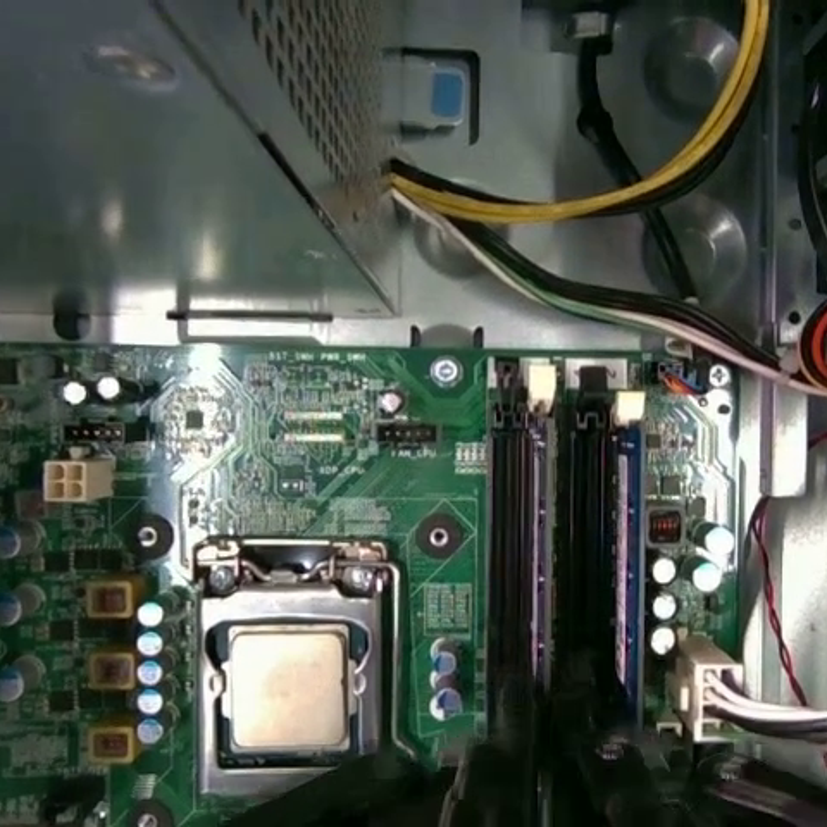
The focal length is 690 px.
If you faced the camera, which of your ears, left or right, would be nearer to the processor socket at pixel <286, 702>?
right
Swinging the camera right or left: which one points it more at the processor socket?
left
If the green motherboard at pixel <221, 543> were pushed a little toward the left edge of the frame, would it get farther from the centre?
yes
